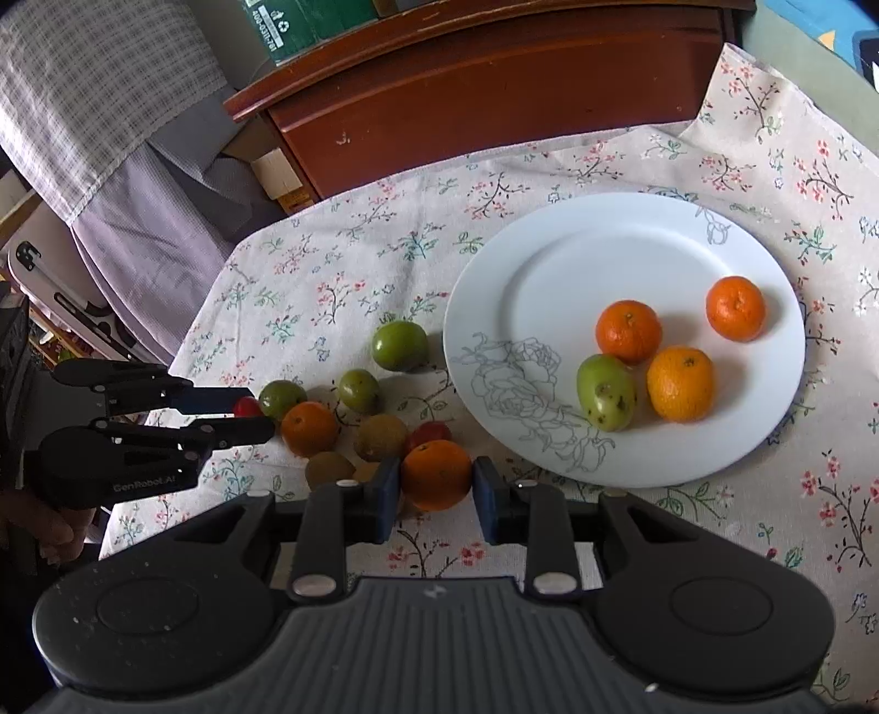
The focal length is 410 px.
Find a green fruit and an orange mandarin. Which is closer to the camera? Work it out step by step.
Green fruit: at (606, 392), depth ≈ 15.8 cm
Orange mandarin: at (435, 473), depth ≈ 13.1 cm
Comparison: 13.1 < 15.8
Closer to the camera: orange mandarin
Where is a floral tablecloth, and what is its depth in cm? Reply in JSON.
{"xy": [340, 274], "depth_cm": 33.4}
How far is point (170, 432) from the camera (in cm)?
18.2
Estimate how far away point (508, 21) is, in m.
0.232
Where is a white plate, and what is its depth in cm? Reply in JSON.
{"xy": [527, 285], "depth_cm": 24.1}
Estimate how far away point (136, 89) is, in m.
0.357
